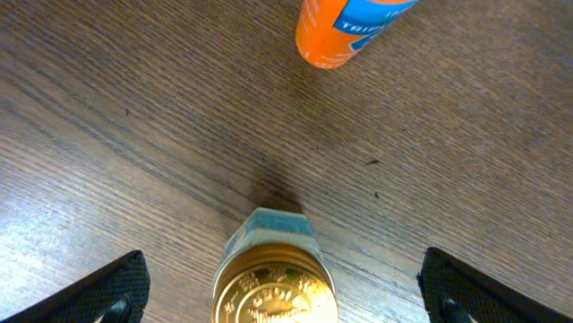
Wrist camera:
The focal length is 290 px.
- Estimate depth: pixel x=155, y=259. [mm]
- The depth is 138 mm.
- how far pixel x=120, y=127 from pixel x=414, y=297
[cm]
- 16.5 cm or so.
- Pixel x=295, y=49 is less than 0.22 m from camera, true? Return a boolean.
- true
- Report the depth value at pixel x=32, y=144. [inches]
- It's 5.2 in away.
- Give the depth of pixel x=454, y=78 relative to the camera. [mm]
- I'd estimate 137 mm.
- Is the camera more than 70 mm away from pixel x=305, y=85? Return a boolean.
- true
